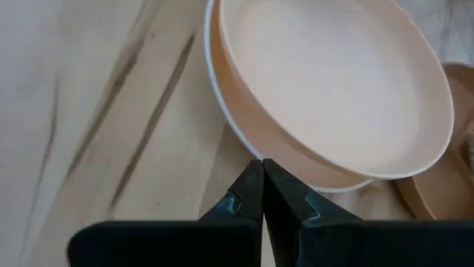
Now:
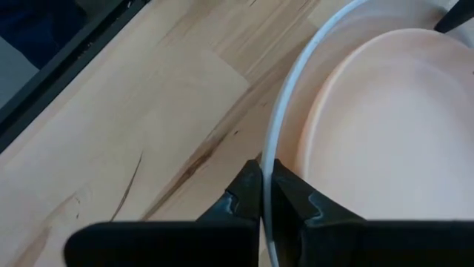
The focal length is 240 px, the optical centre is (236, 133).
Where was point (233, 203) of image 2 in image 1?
on the gripper
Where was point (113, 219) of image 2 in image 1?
[50, 152]
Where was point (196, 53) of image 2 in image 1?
out of view
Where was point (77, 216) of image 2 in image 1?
[1, 163]
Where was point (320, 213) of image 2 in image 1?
on the gripper
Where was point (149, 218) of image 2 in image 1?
[92, 140]
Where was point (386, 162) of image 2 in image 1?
out of view
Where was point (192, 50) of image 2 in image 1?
out of view
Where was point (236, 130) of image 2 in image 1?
[154, 30]
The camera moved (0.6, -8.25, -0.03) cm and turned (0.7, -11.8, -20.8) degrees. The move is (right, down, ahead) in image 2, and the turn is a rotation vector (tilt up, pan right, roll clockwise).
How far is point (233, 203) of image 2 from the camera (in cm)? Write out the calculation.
In image 1: it moves with the camera, so can't triangulate
Depth ≈ 6.6 cm
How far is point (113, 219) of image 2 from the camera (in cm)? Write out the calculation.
In image 1: (50, 152)
Lens distortion: small
Corrected for the turn = (50, 152) rotated by (-0.7, 11.8, 20.8) degrees = (122, 101)
Shift in y = 101 - 219 = -118 px
Pixels from centre = 101 - 133 = -32 px
Depth = (focal length × move down - pixels from centre × move ahead) / shift = (240 × (-8.25) - (-32) × (-0.03)) / (-118) = (-1980 - 0.96) / (-118) = -1980.96 / (-118) = 16.8 cm
